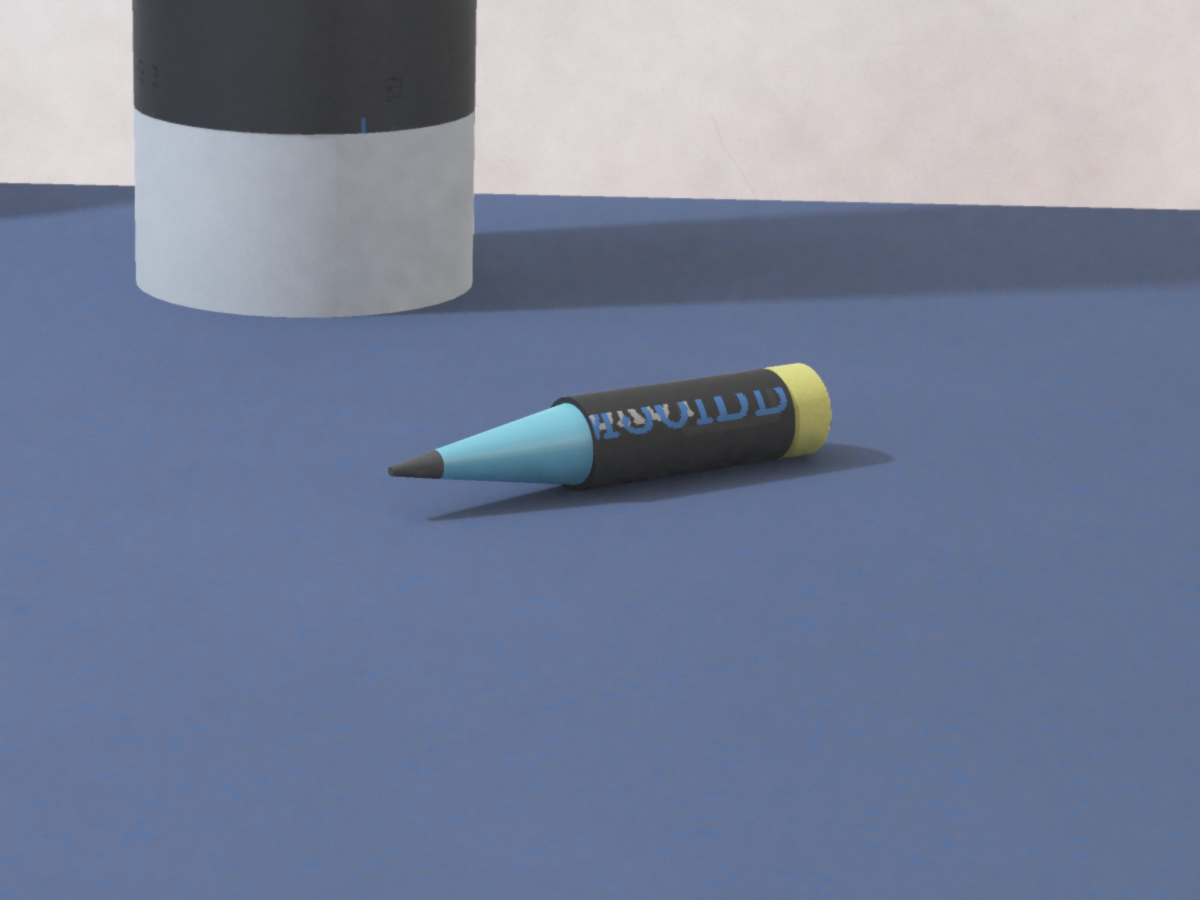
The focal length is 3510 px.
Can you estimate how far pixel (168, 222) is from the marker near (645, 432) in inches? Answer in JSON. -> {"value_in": 7}
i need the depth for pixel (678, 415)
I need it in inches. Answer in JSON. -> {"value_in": 25}
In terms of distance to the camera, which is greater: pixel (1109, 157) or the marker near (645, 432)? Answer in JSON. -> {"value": "pixel (1109, 157)"}
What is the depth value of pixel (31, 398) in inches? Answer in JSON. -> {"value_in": 27}
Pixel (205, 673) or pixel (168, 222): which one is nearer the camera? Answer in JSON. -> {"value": "pixel (205, 673)"}
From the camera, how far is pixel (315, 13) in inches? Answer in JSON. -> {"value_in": 29}
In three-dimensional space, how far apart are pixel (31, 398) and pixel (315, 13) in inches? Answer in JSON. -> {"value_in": 4}
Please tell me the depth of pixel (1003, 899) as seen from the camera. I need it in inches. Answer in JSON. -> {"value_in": 18}
